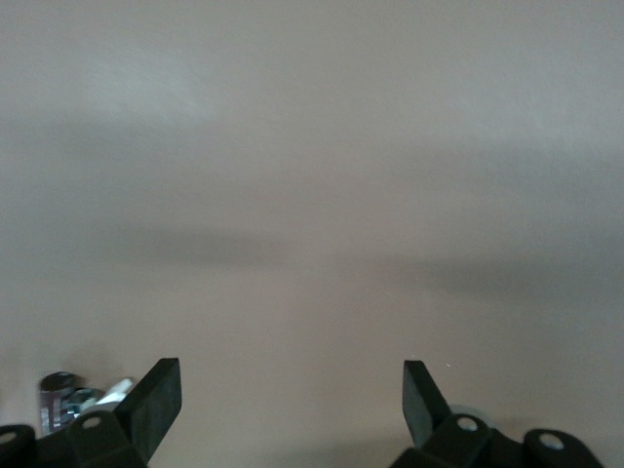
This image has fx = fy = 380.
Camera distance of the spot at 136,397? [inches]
4.7 inches
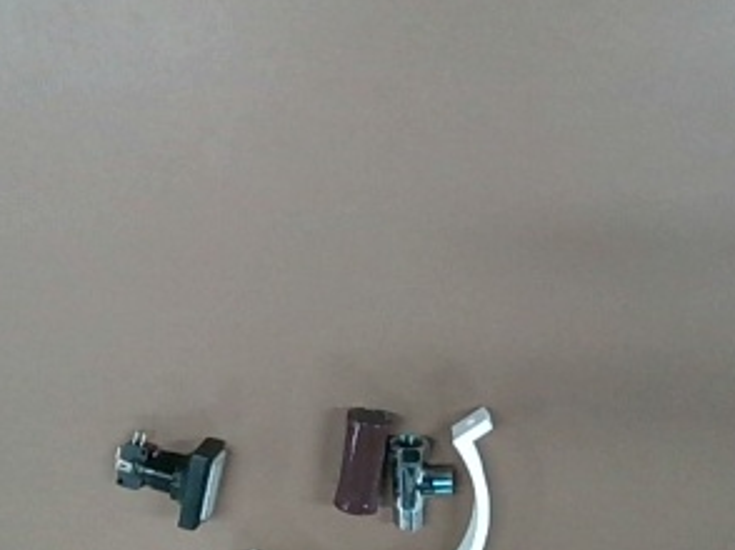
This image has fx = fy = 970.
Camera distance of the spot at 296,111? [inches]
22.7 inches
